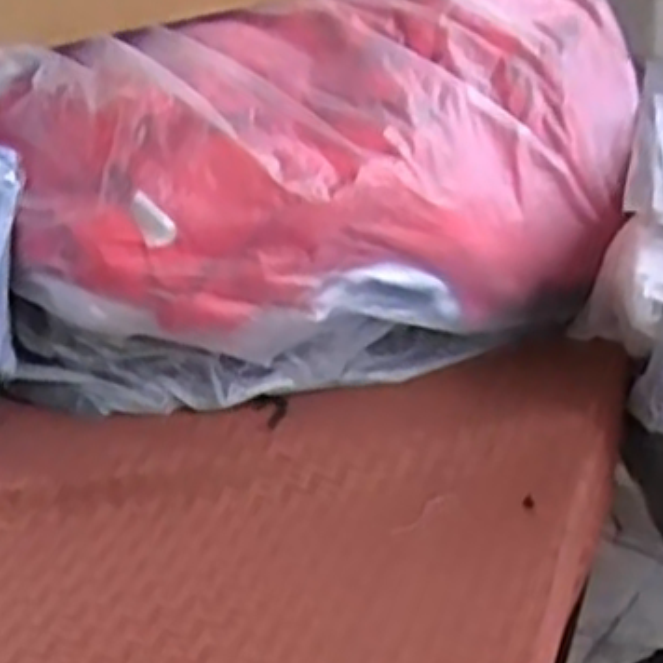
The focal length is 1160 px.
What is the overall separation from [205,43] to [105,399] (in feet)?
0.801

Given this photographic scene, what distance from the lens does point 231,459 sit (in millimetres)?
753

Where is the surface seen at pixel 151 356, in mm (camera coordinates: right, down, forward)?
(-120, 17, 772)

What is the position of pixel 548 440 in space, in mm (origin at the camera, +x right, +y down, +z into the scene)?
(145, 73, 788)

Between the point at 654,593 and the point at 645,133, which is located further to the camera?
the point at 654,593

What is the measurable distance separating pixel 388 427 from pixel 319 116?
8.27 inches

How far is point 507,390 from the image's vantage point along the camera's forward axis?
0.824 meters

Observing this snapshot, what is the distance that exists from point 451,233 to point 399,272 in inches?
1.64

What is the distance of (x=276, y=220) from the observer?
2.274 feet

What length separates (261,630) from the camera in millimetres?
649

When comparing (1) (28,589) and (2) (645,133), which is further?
(2) (645,133)

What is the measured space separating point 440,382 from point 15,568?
0.317 metres

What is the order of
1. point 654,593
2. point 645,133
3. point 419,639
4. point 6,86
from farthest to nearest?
point 654,593 → point 645,133 → point 6,86 → point 419,639

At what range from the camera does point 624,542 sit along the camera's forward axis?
4.177 ft

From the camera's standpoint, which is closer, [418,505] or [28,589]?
[28,589]

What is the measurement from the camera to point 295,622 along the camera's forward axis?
25.80 inches

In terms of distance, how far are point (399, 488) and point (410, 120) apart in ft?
0.776

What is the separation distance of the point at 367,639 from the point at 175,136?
31.3cm

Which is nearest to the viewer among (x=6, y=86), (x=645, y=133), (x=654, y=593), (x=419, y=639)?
(x=419, y=639)

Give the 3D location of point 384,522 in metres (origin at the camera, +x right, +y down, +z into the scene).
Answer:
(0.033, 0.120, 0.733)

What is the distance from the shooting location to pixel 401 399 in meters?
0.803

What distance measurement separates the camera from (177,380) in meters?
0.778

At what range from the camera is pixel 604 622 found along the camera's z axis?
4.373 feet
